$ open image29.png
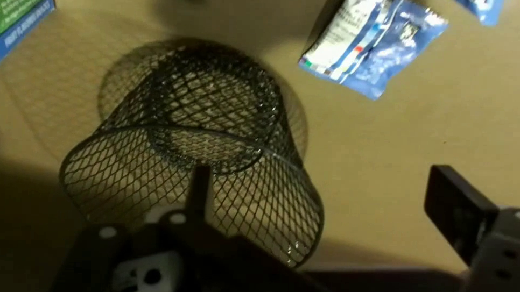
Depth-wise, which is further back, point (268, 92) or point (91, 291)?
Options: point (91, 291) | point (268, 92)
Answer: point (268, 92)
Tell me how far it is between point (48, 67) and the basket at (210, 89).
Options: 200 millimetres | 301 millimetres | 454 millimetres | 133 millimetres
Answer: 133 millimetres
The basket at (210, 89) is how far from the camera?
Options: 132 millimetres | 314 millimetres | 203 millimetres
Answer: 314 millimetres
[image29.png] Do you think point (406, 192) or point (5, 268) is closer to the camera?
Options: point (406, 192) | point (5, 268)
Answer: point (406, 192)
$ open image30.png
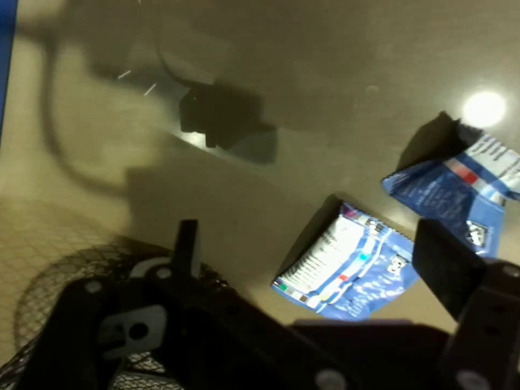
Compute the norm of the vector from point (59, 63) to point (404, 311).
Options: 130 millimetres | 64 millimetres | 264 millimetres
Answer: 264 millimetres
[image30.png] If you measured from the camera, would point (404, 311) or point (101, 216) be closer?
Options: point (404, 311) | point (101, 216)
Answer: point (101, 216)
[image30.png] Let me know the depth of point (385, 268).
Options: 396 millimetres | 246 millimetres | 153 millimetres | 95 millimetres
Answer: 246 millimetres
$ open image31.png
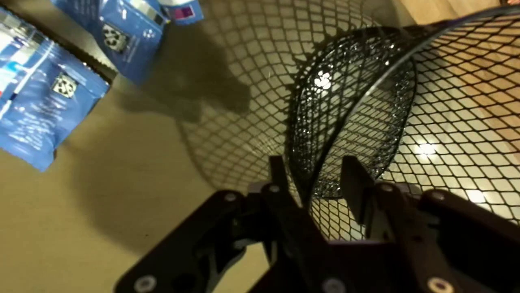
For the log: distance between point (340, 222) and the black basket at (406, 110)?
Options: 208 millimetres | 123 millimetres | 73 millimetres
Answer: 123 millimetres
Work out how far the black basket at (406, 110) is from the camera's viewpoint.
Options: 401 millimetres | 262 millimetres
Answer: 262 millimetres
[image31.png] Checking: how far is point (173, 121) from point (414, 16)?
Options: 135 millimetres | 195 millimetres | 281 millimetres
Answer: 195 millimetres
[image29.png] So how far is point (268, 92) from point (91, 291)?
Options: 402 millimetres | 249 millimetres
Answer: 249 millimetres
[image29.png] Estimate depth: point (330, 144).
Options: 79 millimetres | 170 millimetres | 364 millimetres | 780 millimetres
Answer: 364 millimetres
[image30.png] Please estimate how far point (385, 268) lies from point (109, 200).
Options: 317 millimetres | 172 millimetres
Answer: 172 millimetres
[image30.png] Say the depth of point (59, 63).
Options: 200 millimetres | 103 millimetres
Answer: 200 millimetres
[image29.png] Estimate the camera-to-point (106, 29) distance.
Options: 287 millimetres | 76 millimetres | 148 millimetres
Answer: 287 millimetres
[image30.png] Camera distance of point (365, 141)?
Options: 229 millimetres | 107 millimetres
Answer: 229 millimetres
